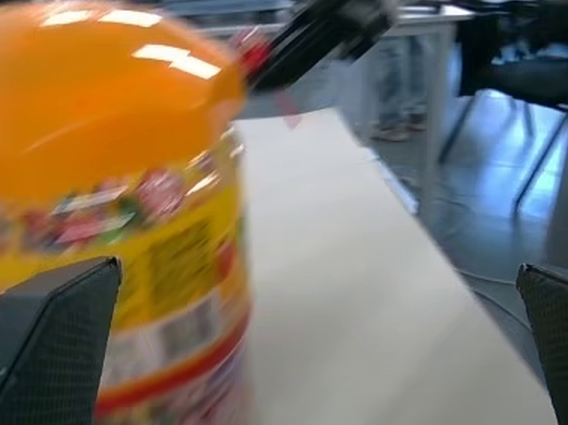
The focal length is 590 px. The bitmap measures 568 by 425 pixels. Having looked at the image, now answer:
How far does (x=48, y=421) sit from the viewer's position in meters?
0.069

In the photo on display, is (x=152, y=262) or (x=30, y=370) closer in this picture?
(x=30, y=370)

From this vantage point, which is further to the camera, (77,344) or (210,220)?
(210,220)

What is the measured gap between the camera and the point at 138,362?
0.207 meters

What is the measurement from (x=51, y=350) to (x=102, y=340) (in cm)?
2.1

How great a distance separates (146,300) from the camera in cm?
19.7

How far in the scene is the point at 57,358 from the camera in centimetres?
7.3

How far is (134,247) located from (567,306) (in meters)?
0.134

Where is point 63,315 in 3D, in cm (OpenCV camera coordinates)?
(-2.8, 1.3, 7.5)

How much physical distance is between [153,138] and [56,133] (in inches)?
1.09

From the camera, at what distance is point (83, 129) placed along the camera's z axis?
0.559 feet

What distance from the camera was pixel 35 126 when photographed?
0.557 ft

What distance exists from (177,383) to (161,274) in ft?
0.166

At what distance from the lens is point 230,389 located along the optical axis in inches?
9.81

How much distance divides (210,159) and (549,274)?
12.6 cm

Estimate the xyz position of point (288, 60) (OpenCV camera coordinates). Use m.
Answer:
(0.003, -0.091, 0.360)

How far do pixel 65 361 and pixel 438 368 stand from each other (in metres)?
0.306

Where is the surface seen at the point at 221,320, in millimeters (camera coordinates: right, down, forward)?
(-24, 42, 225)

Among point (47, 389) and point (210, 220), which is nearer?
point (47, 389)

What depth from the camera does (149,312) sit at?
0.200 metres

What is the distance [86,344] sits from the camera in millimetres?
83
